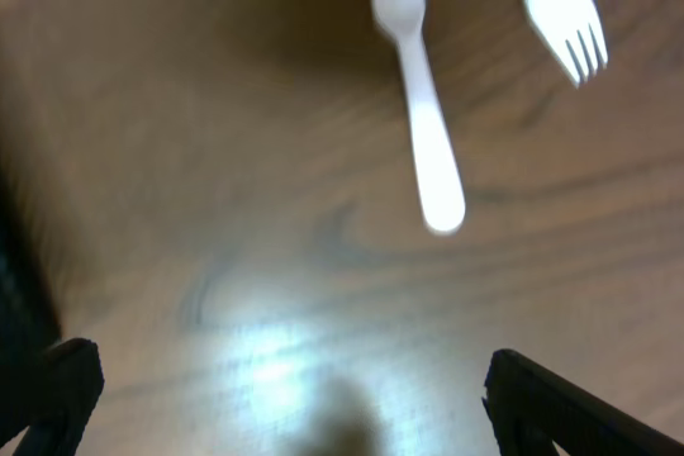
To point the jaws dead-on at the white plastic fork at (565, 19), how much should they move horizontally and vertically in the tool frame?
Right: 13.3 cm and up: 8.0 cm
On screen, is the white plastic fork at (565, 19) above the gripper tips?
Yes
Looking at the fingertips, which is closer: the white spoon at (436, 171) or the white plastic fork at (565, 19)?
The white spoon
